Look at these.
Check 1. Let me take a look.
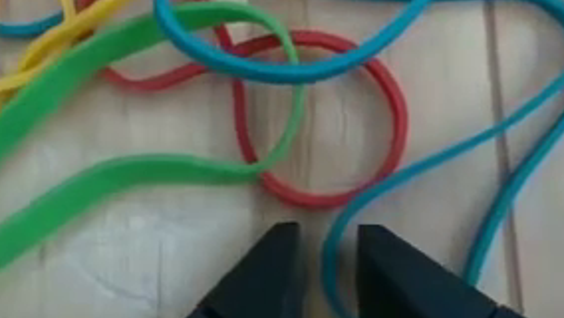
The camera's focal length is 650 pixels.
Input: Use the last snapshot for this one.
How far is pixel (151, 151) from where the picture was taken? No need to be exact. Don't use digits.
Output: One hundred twenty millimetres.
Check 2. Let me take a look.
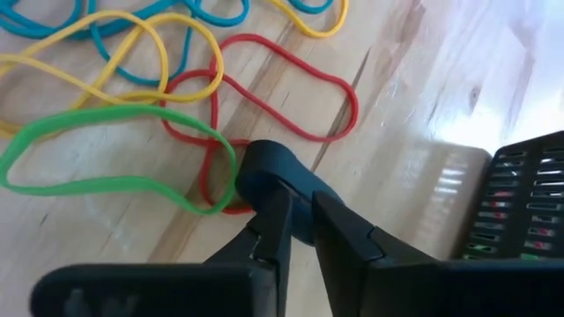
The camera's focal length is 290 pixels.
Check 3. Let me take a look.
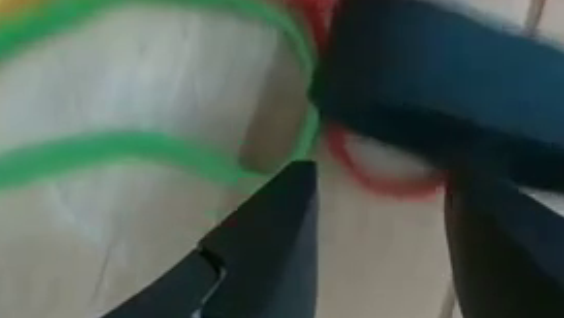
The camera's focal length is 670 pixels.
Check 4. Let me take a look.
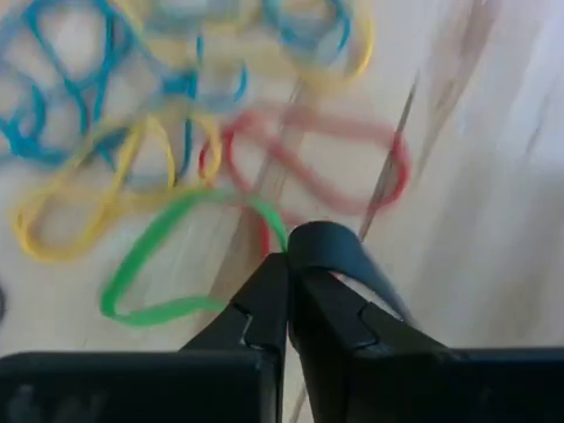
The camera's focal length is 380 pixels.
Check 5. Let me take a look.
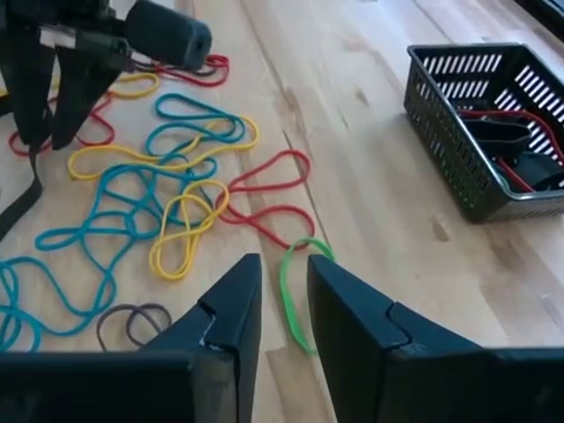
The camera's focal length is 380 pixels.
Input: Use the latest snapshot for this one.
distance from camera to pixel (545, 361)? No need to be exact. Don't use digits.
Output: Thirty-eight millimetres.
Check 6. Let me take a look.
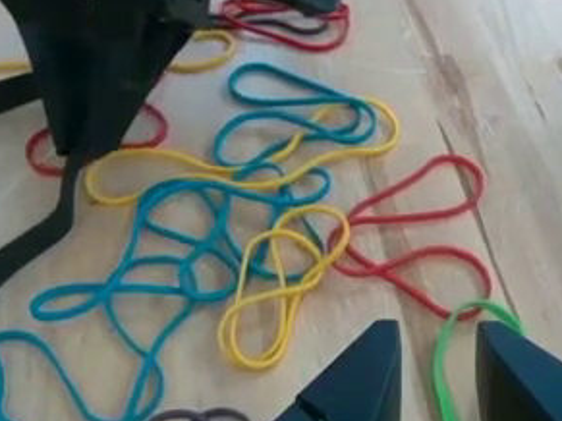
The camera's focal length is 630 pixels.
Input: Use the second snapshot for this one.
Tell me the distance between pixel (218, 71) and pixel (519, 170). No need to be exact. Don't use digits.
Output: One hundred seventy-four millimetres.
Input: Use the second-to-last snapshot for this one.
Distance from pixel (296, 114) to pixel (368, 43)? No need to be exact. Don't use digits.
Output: One hundred forty-three millimetres.
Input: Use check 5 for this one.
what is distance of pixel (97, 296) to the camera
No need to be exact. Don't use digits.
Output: Two hundred fifteen millimetres.
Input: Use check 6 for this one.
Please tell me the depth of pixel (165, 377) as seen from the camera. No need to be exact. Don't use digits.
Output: Two hundred thirty-five millimetres.
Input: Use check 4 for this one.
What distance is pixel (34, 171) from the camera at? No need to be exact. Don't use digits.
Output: One hundred twenty-eight millimetres.
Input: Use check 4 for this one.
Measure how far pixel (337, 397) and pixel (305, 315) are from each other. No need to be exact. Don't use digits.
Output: Twenty-two millimetres.
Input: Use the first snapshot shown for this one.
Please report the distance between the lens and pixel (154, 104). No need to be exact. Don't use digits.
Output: One hundred twenty-two millimetres.
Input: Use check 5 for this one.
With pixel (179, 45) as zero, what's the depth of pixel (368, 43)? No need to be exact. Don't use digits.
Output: One hundred eighty-six millimetres.
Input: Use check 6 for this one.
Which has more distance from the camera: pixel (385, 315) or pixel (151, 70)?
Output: Pixel (151, 70).
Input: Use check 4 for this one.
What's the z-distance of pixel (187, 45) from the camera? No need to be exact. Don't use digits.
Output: One hundred forty-one millimetres.
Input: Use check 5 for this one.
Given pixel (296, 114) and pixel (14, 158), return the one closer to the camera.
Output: Pixel (14, 158).
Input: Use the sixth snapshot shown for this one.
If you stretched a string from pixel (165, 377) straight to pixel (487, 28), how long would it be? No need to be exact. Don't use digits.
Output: Two hundred sixty millimetres.
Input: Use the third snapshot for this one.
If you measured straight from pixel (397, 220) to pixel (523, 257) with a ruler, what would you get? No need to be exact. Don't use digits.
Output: Forty-six millimetres.
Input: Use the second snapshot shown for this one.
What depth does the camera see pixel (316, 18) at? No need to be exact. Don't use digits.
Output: One hundred thirty-eight millimetres.
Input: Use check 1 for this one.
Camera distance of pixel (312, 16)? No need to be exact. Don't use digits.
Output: One hundred twenty-four millimetres.
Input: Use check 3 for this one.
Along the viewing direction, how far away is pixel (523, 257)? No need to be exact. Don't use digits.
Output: Seventy-seven millimetres.
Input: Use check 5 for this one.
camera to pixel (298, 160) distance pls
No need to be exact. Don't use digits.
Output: Two hundred ninety-eight millimetres.
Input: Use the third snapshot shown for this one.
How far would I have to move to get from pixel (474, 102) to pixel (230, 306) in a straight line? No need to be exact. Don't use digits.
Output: Fifty-nine millimetres.
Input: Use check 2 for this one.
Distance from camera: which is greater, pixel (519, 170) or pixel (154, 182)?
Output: Pixel (519, 170).
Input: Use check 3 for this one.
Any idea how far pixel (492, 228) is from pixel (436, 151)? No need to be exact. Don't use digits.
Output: Twenty-nine millimetres.
